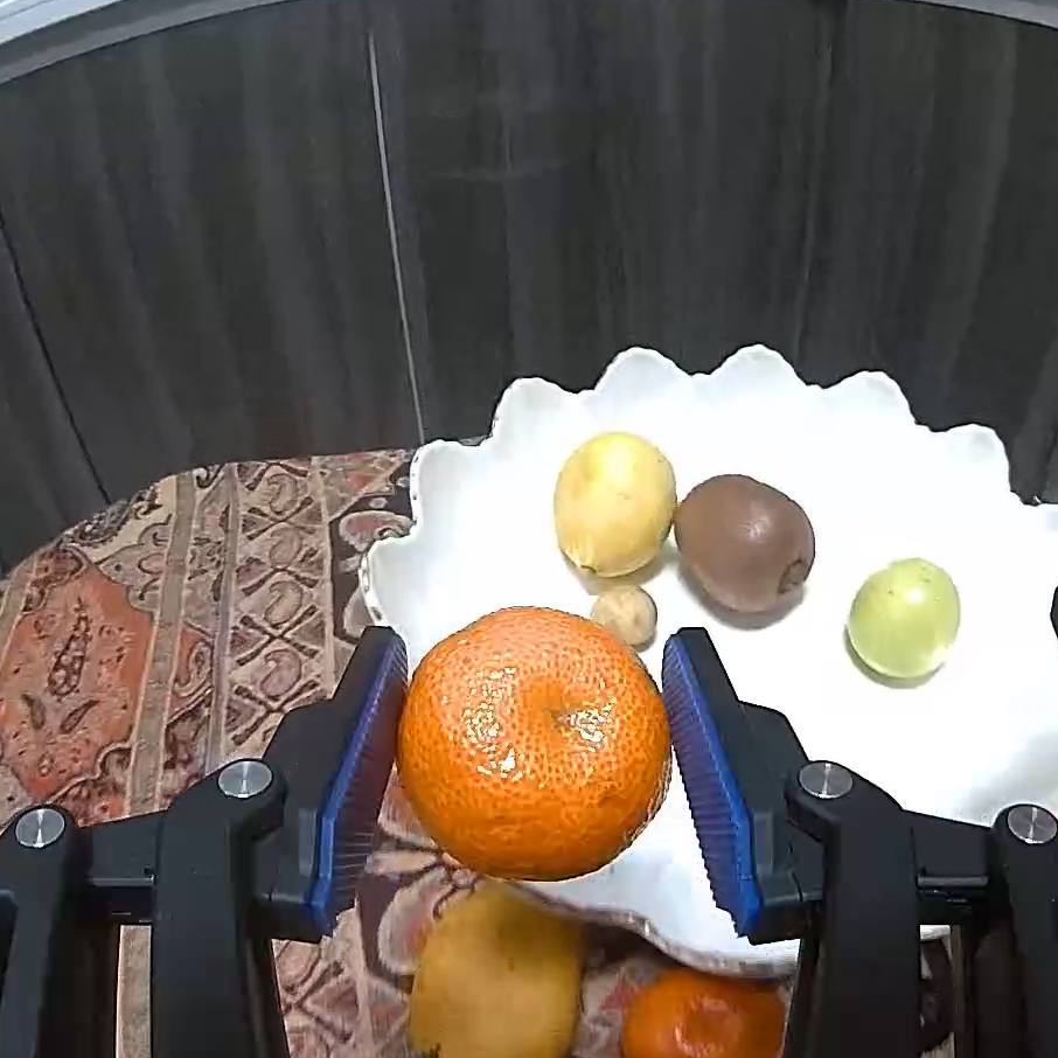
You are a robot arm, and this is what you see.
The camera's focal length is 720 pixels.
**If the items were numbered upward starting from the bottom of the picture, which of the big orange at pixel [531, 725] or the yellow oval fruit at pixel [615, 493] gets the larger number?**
The yellow oval fruit

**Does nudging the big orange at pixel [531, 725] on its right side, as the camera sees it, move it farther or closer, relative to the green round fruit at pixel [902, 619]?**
Farther

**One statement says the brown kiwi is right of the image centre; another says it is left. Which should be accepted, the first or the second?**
The first

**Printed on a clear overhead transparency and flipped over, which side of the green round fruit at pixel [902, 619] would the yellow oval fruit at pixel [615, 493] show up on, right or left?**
Right

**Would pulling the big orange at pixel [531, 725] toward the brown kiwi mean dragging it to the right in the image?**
Yes

